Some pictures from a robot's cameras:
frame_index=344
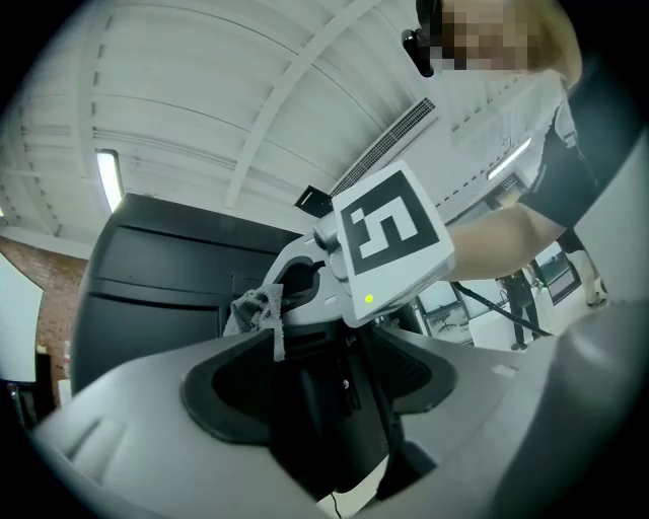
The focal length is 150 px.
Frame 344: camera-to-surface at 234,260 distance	11.9 inches
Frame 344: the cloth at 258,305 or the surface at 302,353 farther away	The surface at 302,353
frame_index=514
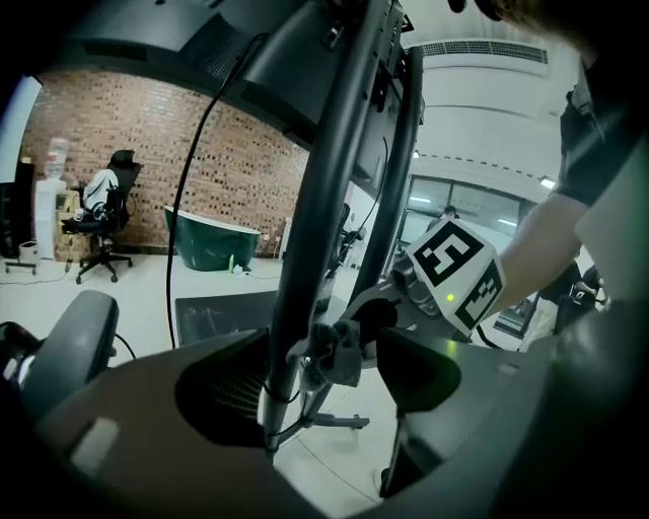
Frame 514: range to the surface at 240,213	87.2 inches
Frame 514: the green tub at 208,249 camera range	61.1 inches
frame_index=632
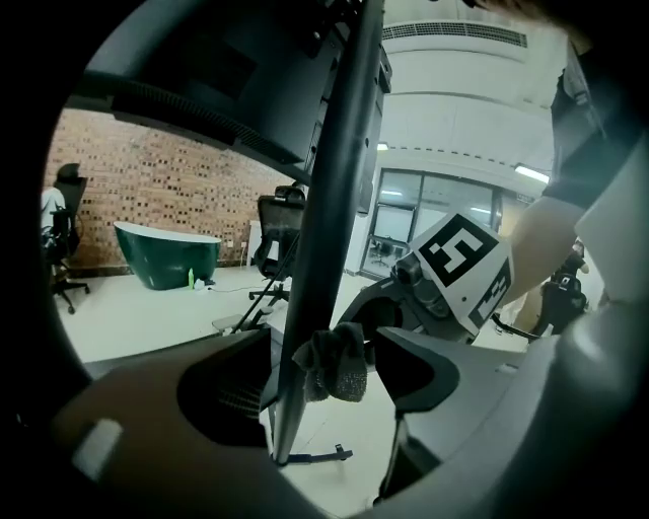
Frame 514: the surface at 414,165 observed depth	120.5 inches
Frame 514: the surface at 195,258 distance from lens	59.1 inches
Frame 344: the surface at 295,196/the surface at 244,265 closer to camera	The surface at 244,265
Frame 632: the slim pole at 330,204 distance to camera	5.1 inches
